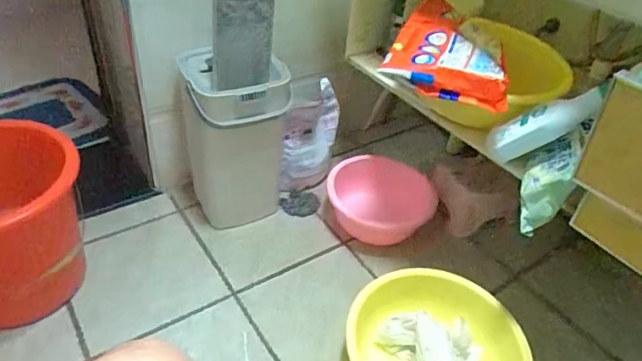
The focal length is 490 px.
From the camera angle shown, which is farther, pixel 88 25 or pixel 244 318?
pixel 88 25

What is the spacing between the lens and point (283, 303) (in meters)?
1.042

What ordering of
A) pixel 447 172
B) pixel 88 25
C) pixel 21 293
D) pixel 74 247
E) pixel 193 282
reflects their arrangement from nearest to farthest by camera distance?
pixel 21 293, pixel 74 247, pixel 193 282, pixel 447 172, pixel 88 25

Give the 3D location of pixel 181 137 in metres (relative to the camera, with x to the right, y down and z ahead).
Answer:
(-0.354, -0.109, 1.240)

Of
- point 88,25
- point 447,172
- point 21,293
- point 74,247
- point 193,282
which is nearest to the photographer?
point 21,293

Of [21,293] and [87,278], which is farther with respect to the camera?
[87,278]

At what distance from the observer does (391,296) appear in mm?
972

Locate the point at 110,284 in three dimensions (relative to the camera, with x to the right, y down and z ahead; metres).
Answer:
(-0.452, 0.223, 1.048)

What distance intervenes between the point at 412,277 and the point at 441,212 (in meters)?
0.345

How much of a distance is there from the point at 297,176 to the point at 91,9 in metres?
0.722

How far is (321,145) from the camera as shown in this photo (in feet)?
4.142

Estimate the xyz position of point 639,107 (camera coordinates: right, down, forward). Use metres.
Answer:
(0.357, -0.082, 0.547)

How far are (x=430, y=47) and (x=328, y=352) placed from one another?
60.1 cm

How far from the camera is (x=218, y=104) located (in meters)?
0.969

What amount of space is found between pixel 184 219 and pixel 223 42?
0.451 meters

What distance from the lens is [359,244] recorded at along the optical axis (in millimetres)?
1195

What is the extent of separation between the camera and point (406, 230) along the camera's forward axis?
119.3 cm

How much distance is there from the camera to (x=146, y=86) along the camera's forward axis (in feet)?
3.741

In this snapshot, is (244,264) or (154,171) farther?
(154,171)

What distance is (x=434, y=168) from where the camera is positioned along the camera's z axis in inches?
49.63

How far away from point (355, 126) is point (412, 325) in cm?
73.5

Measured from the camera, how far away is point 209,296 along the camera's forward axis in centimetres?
103.8

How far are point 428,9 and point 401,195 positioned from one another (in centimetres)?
50.2
